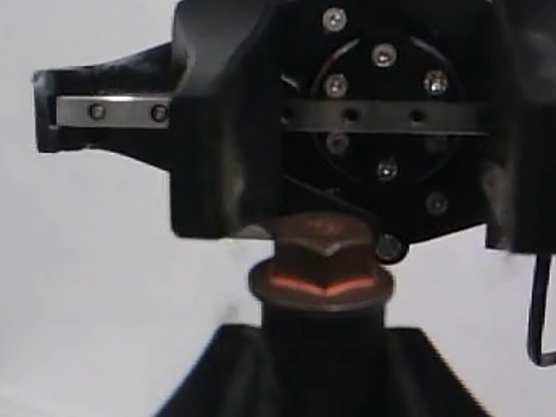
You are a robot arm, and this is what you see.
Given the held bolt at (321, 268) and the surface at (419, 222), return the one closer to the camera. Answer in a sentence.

The nearer to the camera, of the held bolt at (321, 268) and the surface at (419, 222), is the held bolt at (321, 268).

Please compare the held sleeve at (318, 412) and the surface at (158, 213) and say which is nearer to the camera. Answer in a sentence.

Weighing the held sleeve at (318, 412) against the surface at (158, 213) for camera distance, the nearer is the held sleeve at (318, 412).

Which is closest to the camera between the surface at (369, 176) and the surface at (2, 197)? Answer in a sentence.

Out of the surface at (369, 176) and the surface at (2, 197), closest to the camera is the surface at (369, 176).

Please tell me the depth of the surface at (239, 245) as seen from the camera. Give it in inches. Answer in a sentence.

Seen from the camera, the surface at (239, 245) lies at a depth of 30.0 inches.

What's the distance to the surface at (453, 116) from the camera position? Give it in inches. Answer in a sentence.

Looking through the camera, the surface at (453, 116) is about 6.9 inches away.

